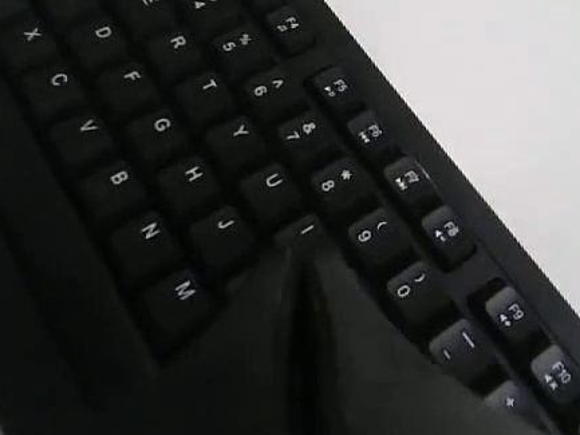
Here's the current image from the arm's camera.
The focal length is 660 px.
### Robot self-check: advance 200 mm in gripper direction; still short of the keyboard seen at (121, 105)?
no

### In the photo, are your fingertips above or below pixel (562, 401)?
above

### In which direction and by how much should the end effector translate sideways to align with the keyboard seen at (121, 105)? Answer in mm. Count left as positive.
52

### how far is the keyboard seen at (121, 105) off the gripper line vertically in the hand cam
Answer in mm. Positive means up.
15

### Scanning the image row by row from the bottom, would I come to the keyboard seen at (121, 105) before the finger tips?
no

